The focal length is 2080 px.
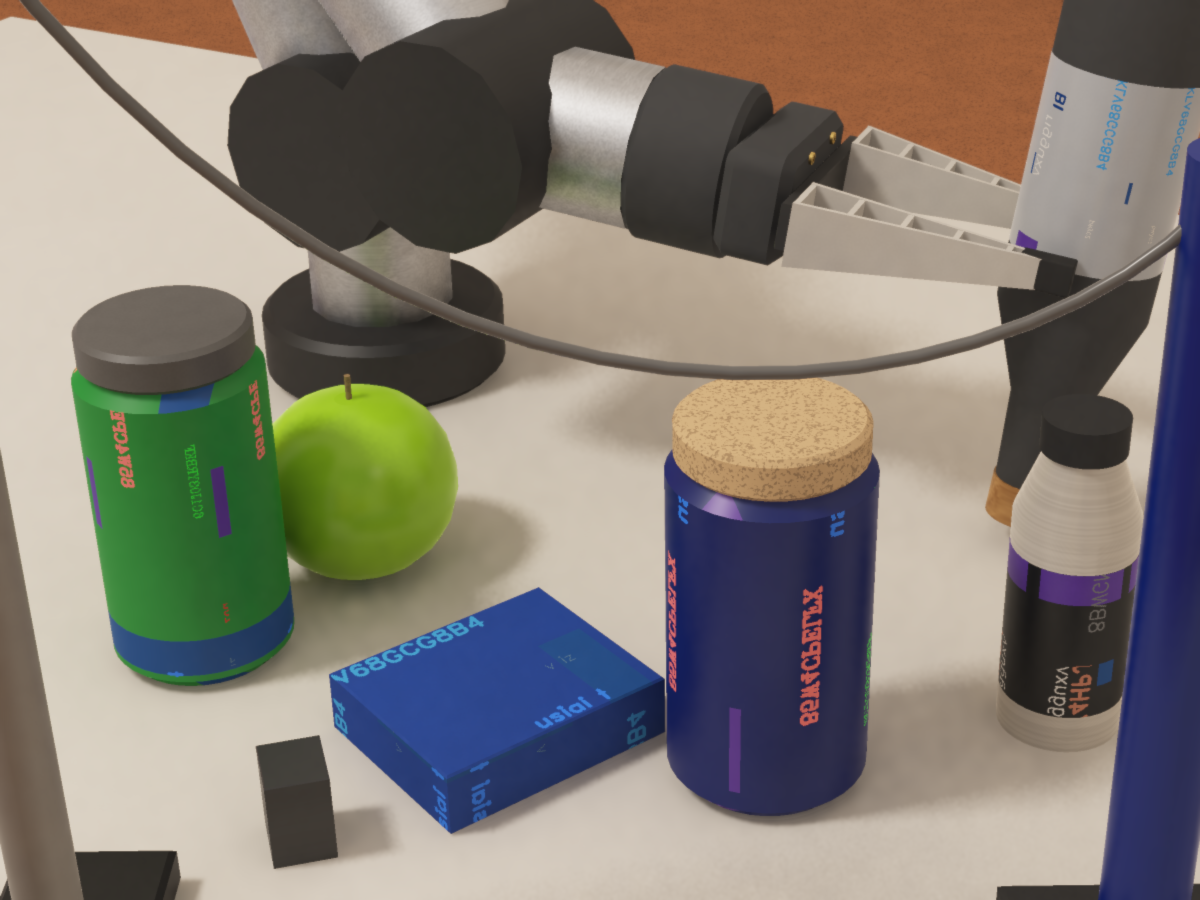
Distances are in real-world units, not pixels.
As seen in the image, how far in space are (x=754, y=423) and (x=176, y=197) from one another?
0.652m

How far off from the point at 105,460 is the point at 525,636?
0.165 m

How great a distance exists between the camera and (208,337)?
0.735 metres

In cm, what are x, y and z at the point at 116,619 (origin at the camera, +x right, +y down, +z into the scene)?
(-18.2, 6.4, 78.5)

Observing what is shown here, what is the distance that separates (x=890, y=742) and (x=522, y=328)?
1.251 ft

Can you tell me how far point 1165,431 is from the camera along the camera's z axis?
1.781ft

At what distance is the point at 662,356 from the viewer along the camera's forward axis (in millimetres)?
1029

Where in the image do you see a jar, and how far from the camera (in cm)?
[769, 592], 66.4 cm

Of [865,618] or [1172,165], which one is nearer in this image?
[865,618]

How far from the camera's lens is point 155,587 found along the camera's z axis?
76.3cm

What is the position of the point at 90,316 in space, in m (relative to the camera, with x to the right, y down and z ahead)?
(-0.184, -0.048, 0.753)

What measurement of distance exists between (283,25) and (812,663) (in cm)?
41.6

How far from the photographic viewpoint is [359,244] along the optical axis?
94.1 centimetres

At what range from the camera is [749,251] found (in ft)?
2.667

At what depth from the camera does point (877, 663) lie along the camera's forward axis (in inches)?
31.23

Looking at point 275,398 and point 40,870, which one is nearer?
point 40,870

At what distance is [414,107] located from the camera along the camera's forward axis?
835 millimetres

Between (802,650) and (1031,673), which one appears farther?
(1031,673)
